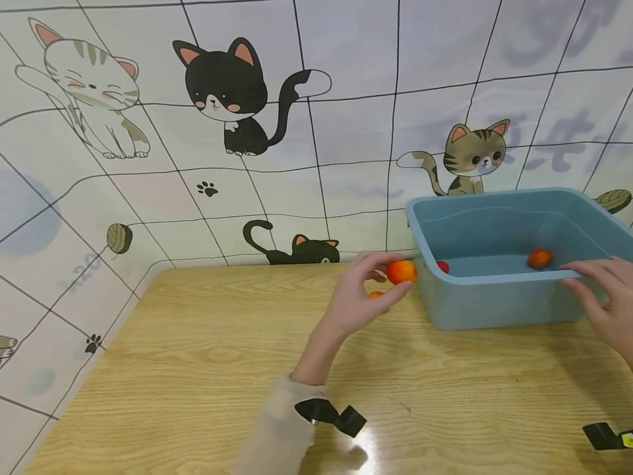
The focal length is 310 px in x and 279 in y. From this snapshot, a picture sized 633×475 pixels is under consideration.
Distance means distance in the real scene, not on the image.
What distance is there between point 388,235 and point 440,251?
113 mm

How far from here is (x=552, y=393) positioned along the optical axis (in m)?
0.421

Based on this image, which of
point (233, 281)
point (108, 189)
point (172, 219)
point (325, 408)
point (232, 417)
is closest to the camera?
point (325, 408)

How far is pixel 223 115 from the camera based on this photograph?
0.445 m

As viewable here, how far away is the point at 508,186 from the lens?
550 mm

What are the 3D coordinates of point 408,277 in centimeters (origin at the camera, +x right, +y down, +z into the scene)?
(11.8, 5.8, 39.5)

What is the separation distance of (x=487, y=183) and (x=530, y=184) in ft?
0.259

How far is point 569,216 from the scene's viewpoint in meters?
0.537

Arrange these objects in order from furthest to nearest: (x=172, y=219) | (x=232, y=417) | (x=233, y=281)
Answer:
1. (x=233, y=281)
2. (x=172, y=219)
3. (x=232, y=417)

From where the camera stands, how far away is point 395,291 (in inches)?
15.03

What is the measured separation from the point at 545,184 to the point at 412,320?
0.366 meters

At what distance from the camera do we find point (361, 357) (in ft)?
1.660

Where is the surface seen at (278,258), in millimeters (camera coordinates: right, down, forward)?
(-83, 51, 696)

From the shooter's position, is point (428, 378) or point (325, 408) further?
point (428, 378)

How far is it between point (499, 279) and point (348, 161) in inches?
11.68

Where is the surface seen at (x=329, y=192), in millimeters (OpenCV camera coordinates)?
(23, -88, 554)

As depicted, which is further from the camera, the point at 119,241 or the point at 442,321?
the point at 119,241

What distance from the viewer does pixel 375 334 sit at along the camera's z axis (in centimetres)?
53.9

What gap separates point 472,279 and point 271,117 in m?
0.374

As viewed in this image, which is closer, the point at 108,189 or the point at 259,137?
the point at 259,137

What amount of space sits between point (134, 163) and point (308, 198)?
0.285 metres

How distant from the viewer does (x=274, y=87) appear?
41.1cm

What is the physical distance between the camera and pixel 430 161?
519 mm
